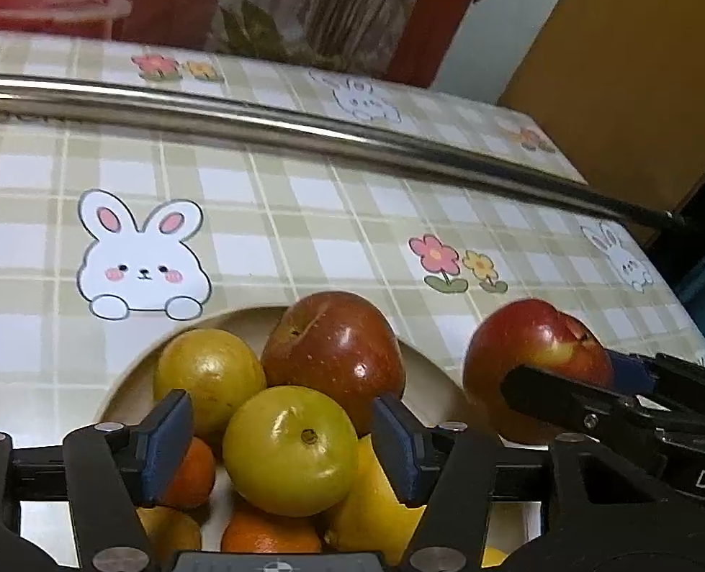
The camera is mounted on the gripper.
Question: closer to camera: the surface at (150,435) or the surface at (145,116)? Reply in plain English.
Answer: It's the surface at (150,435).

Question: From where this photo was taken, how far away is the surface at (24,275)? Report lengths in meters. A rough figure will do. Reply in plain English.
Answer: 0.23 m, roughly.

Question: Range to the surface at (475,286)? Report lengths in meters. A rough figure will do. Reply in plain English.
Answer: About 0.38 m from the camera.

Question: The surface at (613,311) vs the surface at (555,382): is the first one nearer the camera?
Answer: no

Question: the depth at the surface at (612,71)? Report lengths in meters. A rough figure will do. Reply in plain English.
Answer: Approximately 0.63 m.

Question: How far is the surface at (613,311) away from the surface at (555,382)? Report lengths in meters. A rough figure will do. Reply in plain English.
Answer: Roughly 0.31 m.

